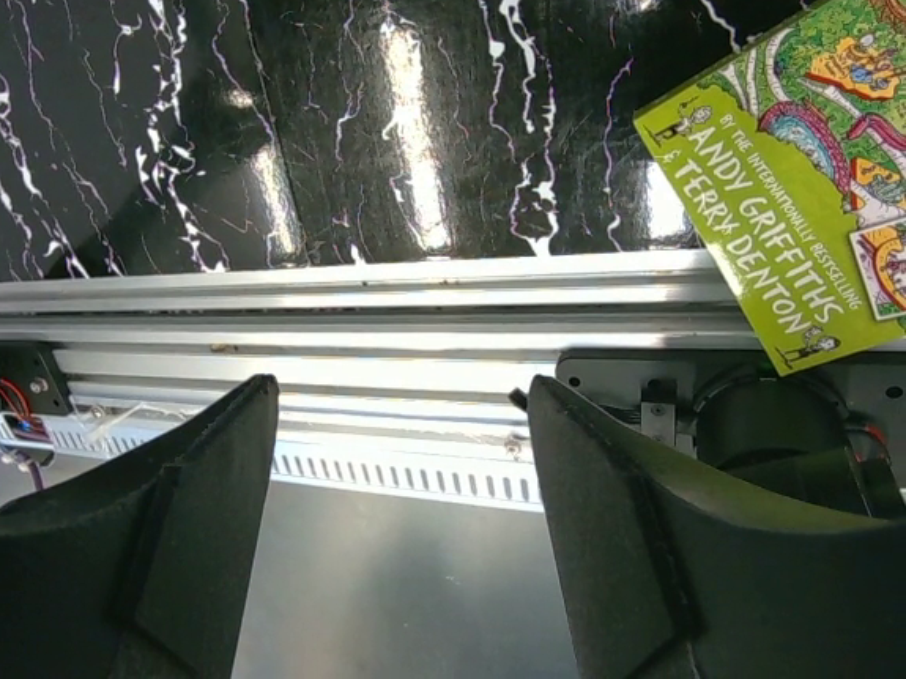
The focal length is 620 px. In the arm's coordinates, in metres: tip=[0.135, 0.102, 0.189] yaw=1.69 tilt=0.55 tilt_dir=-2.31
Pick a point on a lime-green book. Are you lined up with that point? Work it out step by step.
Lime-green book: at (782, 147)
Where the gripper would land: (545, 190)
Error right in the image ≈ 0.094 m
Error up in the image ≈ 0.033 m
Image right, in the arm's axes = (cos(yaw), sin(yaw)) = (cos(1.69), sin(1.69)) = (-0.119, 0.993)
Image up, in the arm's axes = (-sin(yaw), cos(yaw)) = (-0.993, -0.119)
Move = error right × image right + error up × image up = 0.094 × (-0.119, 0.993) + 0.033 × (-0.993, -0.119) = (-0.044, 0.089) m
New position = tip + move = (0.135, 0.102) + (-0.044, 0.089) = (0.091, 0.191) m
Length of the move = √((-0.044)² + 0.089²) = 0.099 m
Lined up (within 0.02 m)? 0.099 ≥ 0.02, so no
